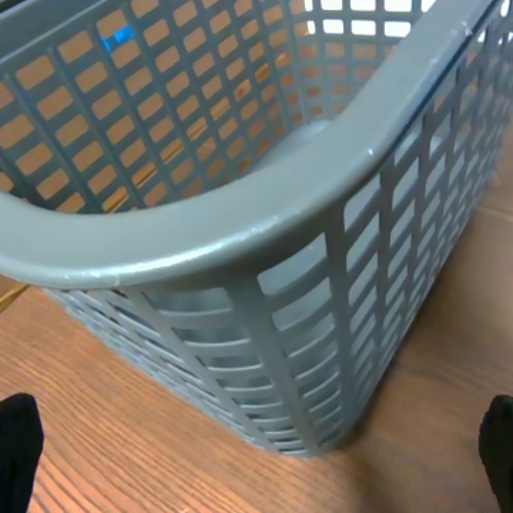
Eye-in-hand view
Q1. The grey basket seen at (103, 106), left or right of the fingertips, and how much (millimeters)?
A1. Left 122 millimeters.

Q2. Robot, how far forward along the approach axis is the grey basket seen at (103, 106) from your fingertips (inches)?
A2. 12.3 inches.

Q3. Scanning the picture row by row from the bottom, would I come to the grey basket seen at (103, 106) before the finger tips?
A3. No.

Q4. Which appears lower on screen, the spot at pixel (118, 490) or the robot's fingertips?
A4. The spot at pixel (118, 490).

